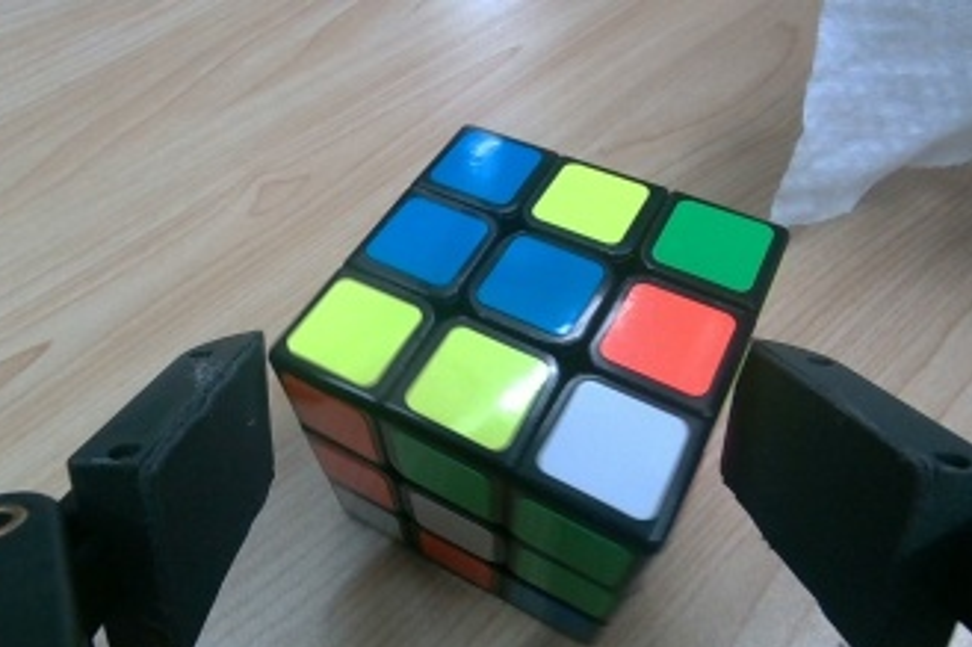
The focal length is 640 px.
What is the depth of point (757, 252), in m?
0.089
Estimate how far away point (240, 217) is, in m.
0.184
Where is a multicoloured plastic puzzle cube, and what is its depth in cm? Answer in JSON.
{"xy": [506, 358], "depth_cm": 7.4}
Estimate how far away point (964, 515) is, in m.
0.062
